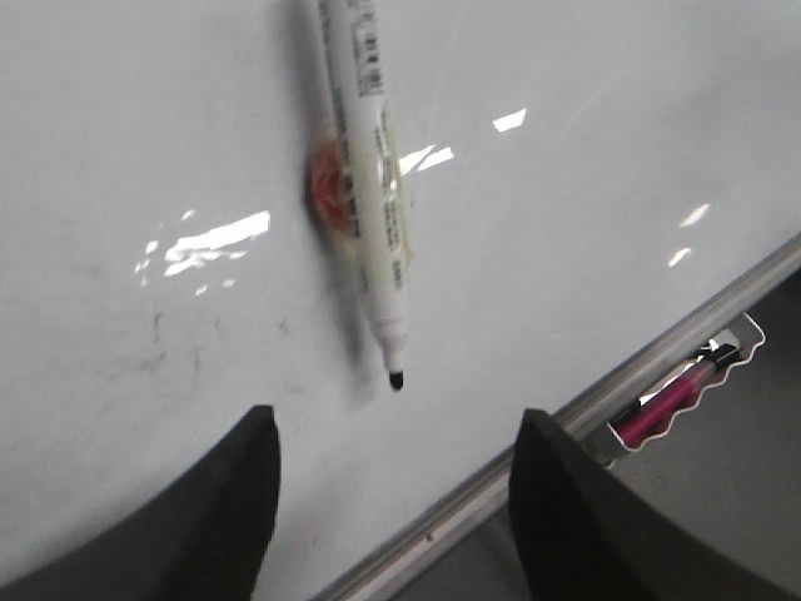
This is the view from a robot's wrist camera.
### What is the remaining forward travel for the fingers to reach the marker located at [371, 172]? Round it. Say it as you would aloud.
Seven centimetres.

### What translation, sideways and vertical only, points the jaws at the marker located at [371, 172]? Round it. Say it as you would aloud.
Left one centimetre; up four centimetres.

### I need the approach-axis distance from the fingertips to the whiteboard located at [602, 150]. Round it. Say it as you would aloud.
Sixteen centimetres.

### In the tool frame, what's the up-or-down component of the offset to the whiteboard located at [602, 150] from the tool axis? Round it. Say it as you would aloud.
Up three centimetres.

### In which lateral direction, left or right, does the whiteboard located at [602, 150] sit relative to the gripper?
Right.

